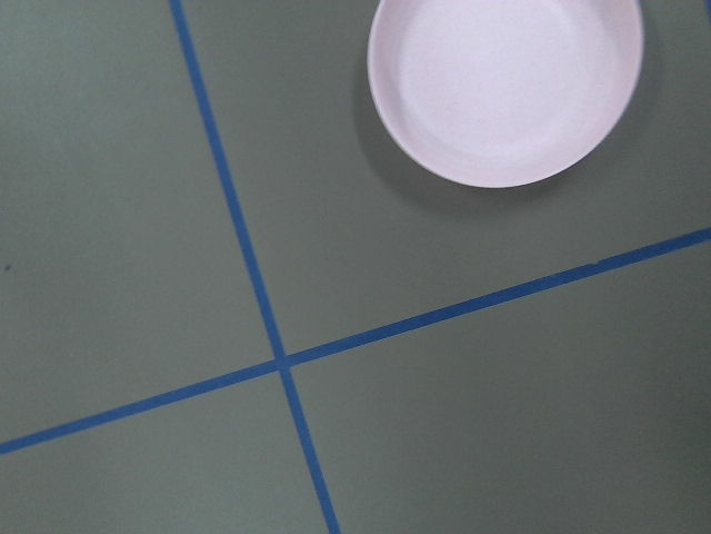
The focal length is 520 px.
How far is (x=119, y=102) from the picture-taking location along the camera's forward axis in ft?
1.502

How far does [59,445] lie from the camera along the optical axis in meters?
0.474

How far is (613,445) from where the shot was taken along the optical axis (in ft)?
1.389

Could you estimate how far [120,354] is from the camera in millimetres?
465

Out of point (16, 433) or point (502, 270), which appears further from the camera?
point (16, 433)

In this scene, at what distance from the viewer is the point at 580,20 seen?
1.340ft

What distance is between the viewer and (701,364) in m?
0.414

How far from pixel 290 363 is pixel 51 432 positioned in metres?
0.236

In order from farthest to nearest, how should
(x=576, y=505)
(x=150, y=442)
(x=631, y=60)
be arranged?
(x=150, y=442) > (x=576, y=505) > (x=631, y=60)

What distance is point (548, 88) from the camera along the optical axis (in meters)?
0.413

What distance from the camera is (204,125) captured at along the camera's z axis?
450 mm

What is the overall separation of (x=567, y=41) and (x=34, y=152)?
1.540 feet

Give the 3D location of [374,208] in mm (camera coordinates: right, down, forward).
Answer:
(16, -51, 436)

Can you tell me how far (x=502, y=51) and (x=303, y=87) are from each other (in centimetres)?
16.6

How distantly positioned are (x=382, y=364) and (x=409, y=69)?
247 mm

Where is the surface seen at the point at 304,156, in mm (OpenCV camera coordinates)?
(-43, -97, 441)

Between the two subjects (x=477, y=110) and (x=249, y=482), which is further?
(x=249, y=482)

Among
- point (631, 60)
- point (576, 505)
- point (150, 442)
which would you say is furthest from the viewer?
point (150, 442)

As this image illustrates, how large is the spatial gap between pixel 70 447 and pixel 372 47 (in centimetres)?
44.5

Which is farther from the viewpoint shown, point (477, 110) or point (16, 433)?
point (16, 433)

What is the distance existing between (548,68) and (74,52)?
410mm

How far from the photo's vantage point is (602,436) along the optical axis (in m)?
0.424

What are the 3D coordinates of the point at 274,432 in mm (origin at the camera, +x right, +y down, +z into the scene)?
(-71, 143, 453)
